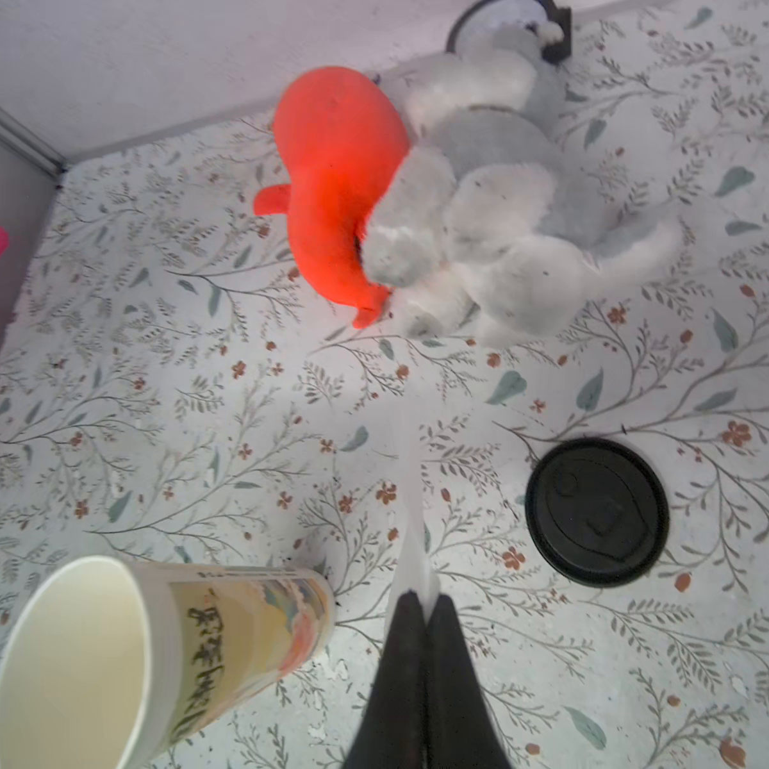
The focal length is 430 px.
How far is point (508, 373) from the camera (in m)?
0.35
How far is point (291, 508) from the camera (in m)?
0.36
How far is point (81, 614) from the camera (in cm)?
20.3
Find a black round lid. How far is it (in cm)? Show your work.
Position in the image: (594, 500)
Edges: (526, 512), (668, 512)
Span in pixels = 668 - 526 = 142 px
Actual span ~ 9.1 cm
Distance from the camera = focal length * actual span / span in pixels = 430 * 9.1 / 142 = 27.6 cm
